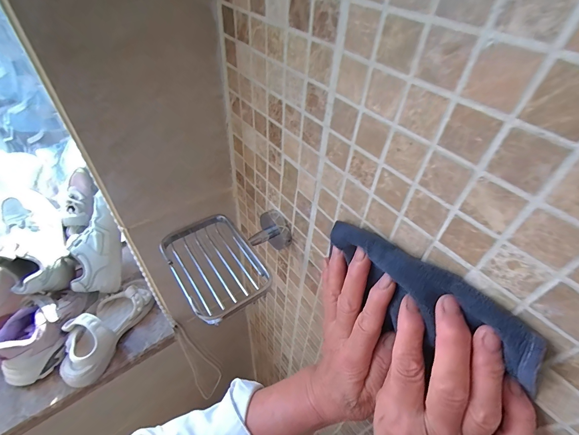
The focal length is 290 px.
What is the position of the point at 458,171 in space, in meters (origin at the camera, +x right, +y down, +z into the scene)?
(0.094, -0.026, 0.162)

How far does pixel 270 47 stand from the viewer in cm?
25.3

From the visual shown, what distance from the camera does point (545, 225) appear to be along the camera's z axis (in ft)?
0.453

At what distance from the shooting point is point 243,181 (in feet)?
1.389

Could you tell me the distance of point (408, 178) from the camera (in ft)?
0.621

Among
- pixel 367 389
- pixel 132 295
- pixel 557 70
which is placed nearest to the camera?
pixel 557 70

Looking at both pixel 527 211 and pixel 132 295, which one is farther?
pixel 132 295

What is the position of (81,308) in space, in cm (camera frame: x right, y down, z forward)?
(-38.1, 16.7, 53.4)

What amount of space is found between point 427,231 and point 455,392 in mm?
97

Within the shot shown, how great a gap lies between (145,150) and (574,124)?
369 millimetres

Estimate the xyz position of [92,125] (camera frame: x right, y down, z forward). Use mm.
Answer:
(-202, -94, 298)

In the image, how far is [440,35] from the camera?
0.466ft

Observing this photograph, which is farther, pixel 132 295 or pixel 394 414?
pixel 132 295

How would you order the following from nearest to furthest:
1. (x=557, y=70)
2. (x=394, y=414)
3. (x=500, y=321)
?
(x=557, y=70)
(x=500, y=321)
(x=394, y=414)

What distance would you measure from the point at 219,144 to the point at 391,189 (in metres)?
0.267

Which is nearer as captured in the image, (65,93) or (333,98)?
(333,98)

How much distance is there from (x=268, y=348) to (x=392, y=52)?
2.367 feet

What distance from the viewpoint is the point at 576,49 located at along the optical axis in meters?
0.108

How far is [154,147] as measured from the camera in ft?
1.162

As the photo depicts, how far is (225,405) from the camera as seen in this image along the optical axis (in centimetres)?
33.5

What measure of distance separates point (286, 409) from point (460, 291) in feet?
0.744

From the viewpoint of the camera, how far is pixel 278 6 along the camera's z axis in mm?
223

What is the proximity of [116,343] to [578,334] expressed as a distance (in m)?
0.617
